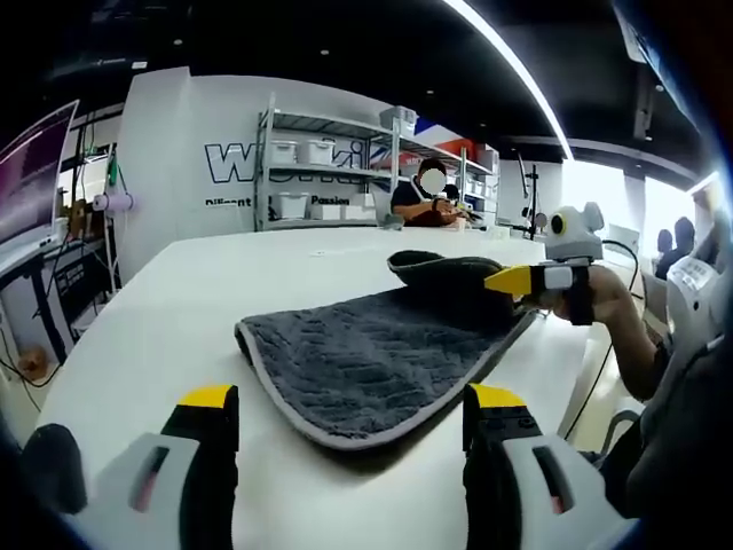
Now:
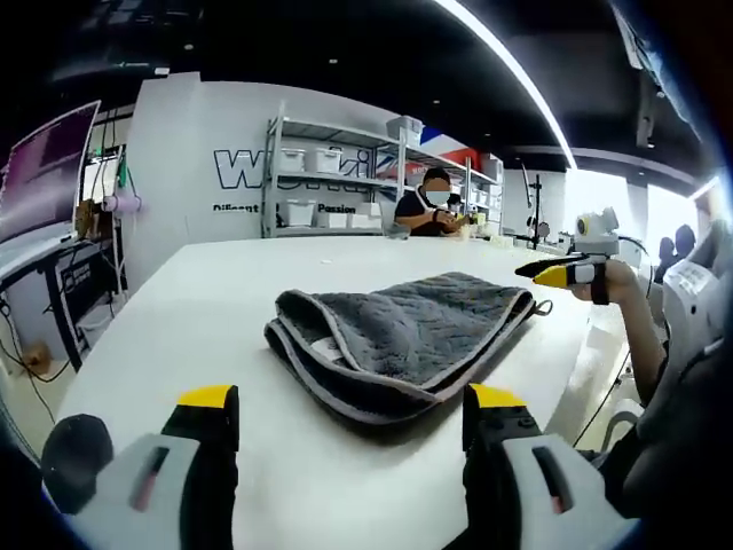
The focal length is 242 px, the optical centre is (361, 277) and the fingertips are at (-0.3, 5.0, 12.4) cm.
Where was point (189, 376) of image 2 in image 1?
[165, 382]
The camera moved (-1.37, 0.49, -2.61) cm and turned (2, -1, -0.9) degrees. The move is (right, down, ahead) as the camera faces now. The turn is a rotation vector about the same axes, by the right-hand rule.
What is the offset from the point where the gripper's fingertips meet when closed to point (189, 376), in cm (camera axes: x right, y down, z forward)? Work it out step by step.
Match in image 1: (165, 382)
Lens distortion: too large to triangulate
Depth ≈ 17.0 cm
Right of the camera ≈ -16.2 cm
Down from the camera ≈ 9.3 cm
Offset = (right, down, depth) - fingertips = (-16.2, 9.3, 17.0) - (-0.3, 5.0, 12.4) = (-15.9, 4.3, 4.6) cm
Would closing now pinch that exact spot? no
